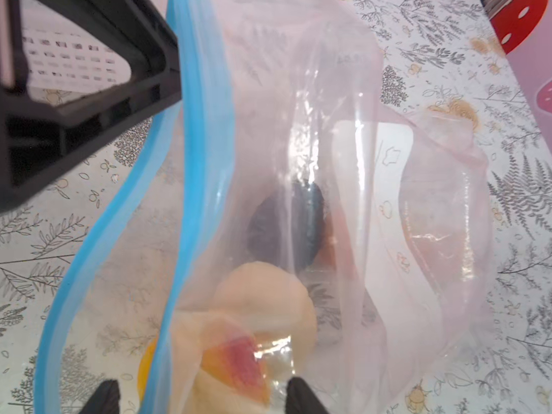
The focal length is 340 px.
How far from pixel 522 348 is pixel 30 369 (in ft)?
1.360

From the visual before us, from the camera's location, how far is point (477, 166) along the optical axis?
0.436 metres

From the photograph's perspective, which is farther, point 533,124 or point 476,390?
point 533,124

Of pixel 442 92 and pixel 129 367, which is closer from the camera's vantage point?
pixel 129 367

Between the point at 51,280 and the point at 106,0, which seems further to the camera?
the point at 51,280

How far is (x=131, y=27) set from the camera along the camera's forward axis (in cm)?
8.5

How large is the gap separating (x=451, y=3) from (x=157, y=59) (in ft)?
1.976

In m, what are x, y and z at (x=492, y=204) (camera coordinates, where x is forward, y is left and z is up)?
(0.429, -0.225, 0.002)

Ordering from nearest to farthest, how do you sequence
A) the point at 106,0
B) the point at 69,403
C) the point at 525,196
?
the point at 106,0
the point at 69,403
the point at 525,196

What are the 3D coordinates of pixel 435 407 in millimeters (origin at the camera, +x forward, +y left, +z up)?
(309, -122, -150)

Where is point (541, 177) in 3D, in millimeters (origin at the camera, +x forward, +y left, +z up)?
(482, -303, 34)

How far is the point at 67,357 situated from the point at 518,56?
727 millimetres

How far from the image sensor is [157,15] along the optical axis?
8.9cm

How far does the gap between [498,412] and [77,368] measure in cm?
34.0

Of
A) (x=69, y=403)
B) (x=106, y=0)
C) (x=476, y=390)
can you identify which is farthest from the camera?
(x=476, y=390)

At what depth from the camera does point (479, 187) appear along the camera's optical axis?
42.2cm

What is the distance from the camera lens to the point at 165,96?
0.095 metres

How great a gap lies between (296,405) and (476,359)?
0.313 metres

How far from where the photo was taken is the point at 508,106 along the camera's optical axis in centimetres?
51.7

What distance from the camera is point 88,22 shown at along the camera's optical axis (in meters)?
0.082

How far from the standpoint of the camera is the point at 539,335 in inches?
15.06

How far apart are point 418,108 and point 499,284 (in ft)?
0.639

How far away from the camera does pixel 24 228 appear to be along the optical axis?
0.222 meters
